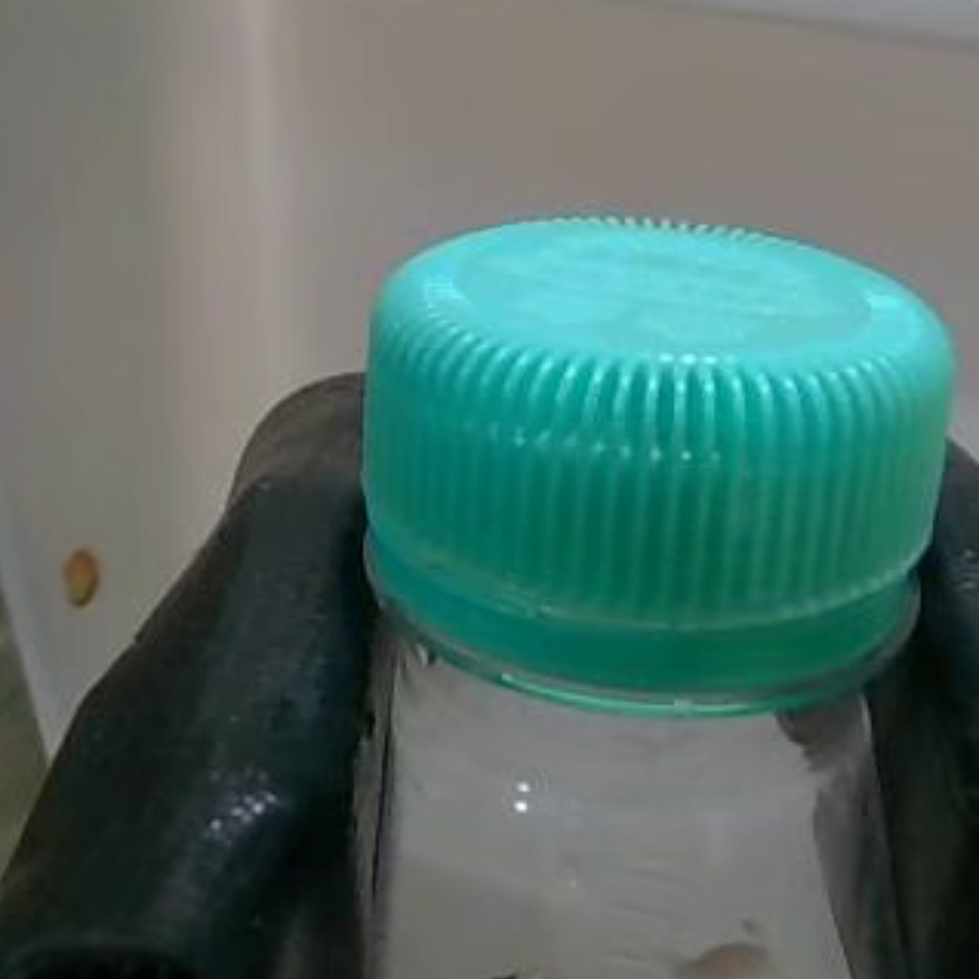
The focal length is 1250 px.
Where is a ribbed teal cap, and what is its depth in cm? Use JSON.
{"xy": [657, 441], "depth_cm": 5.8}
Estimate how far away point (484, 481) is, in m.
0.061
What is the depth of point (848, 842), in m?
0.070
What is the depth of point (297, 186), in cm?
26.6
